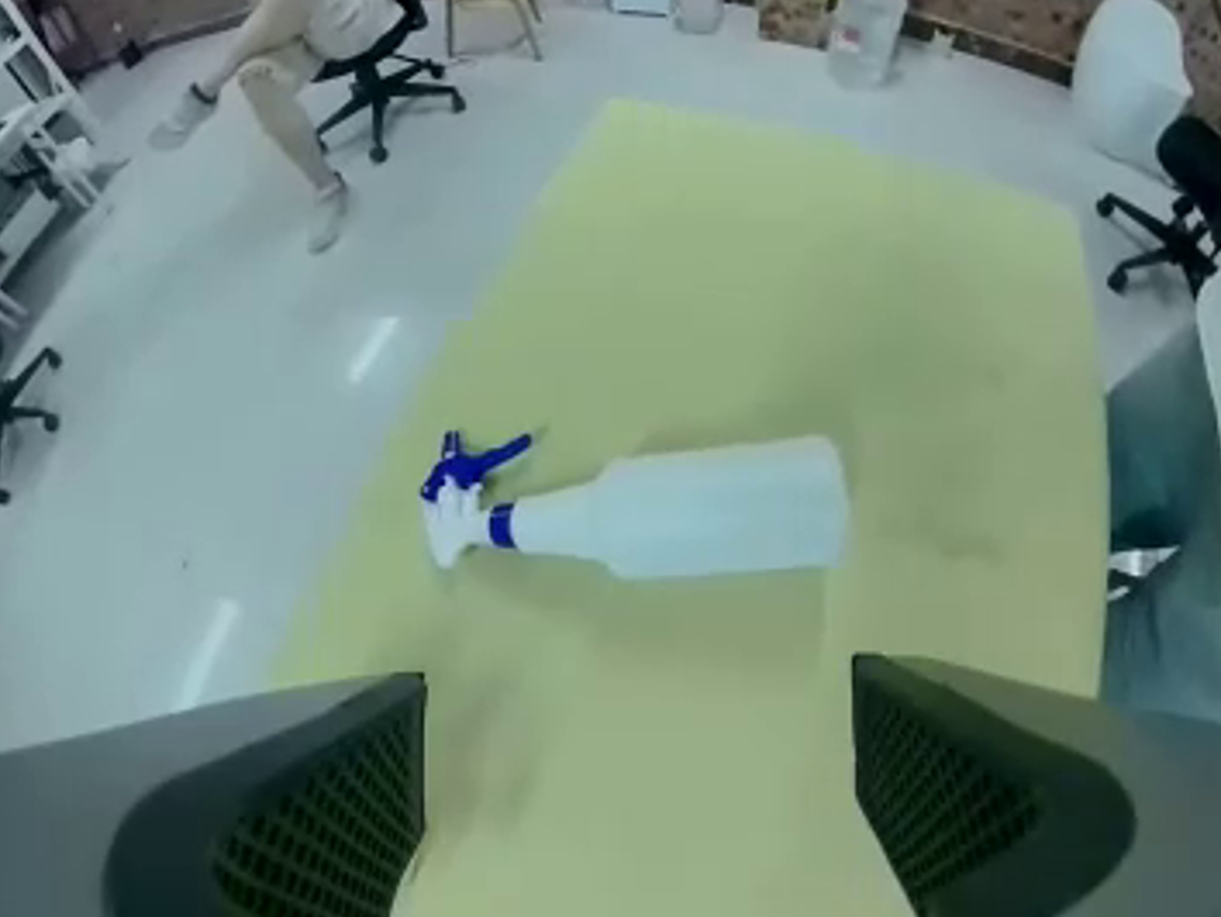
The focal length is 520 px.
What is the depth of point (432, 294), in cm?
149.2
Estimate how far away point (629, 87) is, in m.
1.95
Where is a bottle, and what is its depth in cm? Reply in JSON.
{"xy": [660, 515], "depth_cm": 31.2}
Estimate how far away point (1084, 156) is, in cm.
169.2
